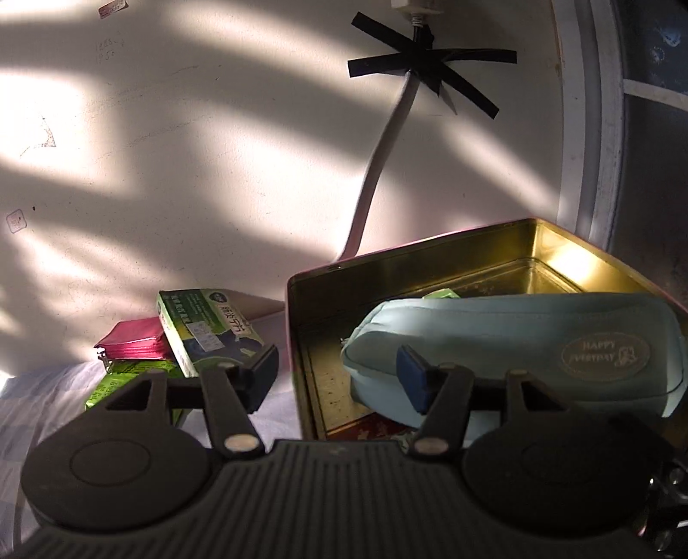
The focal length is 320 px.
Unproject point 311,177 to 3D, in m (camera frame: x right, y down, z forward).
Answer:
(-0.025, -0.100, 0.315)

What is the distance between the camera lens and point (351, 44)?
0.838ft

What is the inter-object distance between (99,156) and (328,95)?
0.239 m

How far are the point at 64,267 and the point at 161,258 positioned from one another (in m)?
0.135

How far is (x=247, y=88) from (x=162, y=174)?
11.7 cm

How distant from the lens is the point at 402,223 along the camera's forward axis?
36.7 cm

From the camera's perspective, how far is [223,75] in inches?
9.53

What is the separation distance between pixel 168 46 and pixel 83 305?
0.309 m

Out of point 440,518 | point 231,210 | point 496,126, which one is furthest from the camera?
point 496,126

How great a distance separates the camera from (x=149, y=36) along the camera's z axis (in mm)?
199

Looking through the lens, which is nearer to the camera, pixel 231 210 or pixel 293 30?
pixel 293 30

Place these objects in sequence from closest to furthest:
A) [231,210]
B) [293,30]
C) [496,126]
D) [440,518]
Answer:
[440,518] < [293,30] < [231,210] < [496,126]

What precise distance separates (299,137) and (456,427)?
0.291 m

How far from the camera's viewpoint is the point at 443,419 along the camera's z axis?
0.068 m

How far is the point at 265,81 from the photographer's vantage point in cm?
25.6

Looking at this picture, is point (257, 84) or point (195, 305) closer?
point (257, 84)

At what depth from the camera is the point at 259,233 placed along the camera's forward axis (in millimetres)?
329

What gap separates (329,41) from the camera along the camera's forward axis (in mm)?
249

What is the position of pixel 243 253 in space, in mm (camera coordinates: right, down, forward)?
(-99, -24, 336)

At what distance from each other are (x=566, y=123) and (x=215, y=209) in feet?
1.626

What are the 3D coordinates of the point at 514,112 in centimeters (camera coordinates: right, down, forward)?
(23.3, -21.2, 33.0)

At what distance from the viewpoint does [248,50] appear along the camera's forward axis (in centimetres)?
23.6

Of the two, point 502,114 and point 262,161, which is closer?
point 262,161
